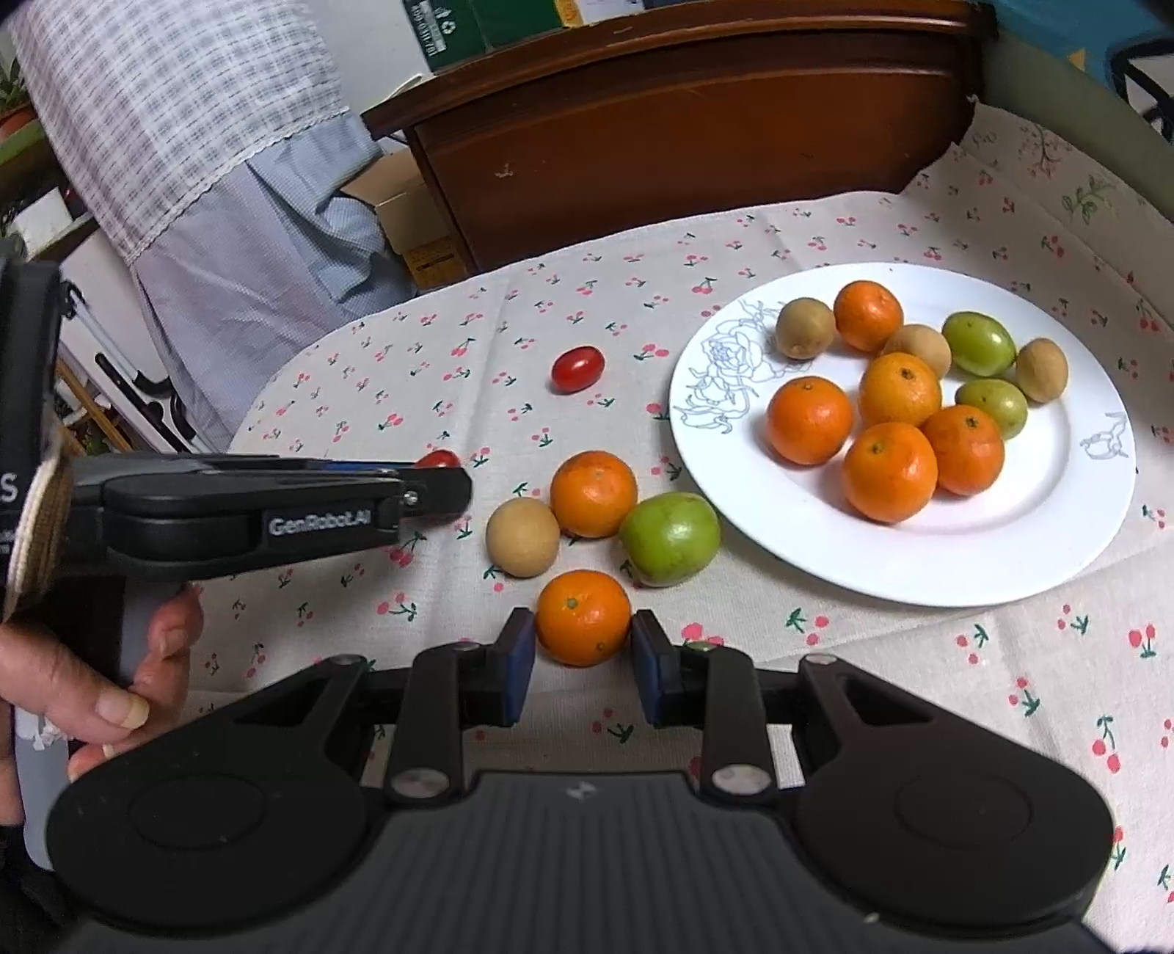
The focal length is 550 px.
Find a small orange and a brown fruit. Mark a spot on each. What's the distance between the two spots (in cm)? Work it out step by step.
Small orange: pixel (584, 617), depth ≈ 13.9 cm
Brown fruit: pixel (523, 536), depth ≈ 19.0 cm
Gap in the image plane ≈ 2.7 cm
Depth gap = 19.0 - 13.9 = 5.1 cm
Straight-line distance = sqrt(gap in the image plane^2 + depth gap^2) = sqrt(2.7^2 + 5.1^2) = 5.8 cm
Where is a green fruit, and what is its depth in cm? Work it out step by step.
Pixel: (670, 538)
Edge pixels: (625, 554), (719, 521)
Size in pixels = sqrt((719 - 625)^2 + (554 - 521)^2) = 100 px
True size ≈ 3.2 cm
Distance from the camera = focal length * true size / size in pixels = 550 * 3.2 / 100 = 17.6 cm
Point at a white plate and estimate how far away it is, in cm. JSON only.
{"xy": [1028, 558], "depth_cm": 12.8}
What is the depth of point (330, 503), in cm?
12.6
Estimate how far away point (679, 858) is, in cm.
4.4
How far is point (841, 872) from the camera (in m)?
0.039
